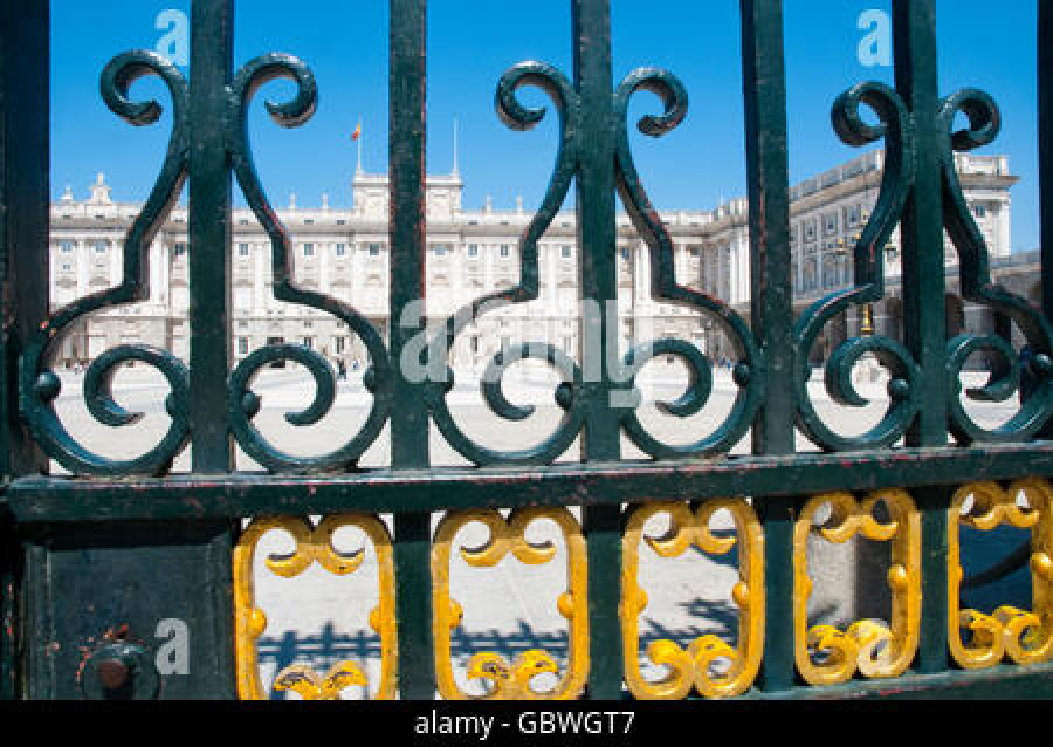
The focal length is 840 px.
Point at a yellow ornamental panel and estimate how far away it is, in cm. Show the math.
Position in the image: (707, 645)
Endpoints: (686, 696), (703, 504)
Size in the image = sqrt((703 - 686)**2 + (696 - 504)**2) = 193 px
Physical size ~ 17.4 cm
Distance = focal length * physical size / size in the image = 840 * 17.4 / 193 = 75.7 cm
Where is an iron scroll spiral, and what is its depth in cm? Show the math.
Position in the image: (118, 296)
Endpoints: (90, 474), (160, 57)
Size in the image = sqrt((160 - 90)**2 + (474 - 57)**2) = 423 px
Physical size ~ 36.0 cm
Distance = focal length * physical size / size in the image = 840 * 36.0 / 423 = 71.5 cm
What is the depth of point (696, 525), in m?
0.751
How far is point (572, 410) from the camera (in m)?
0.745
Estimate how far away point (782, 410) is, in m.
0.770
